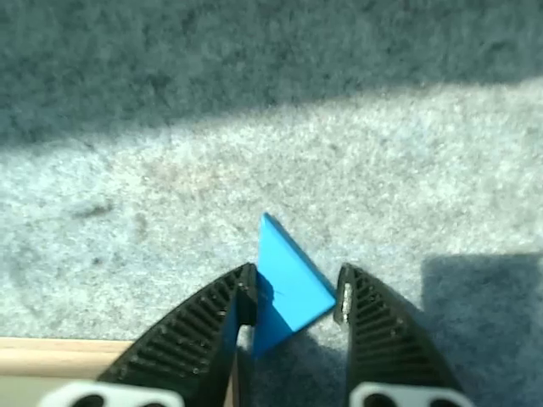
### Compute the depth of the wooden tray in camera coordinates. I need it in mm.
roughly 134 mm

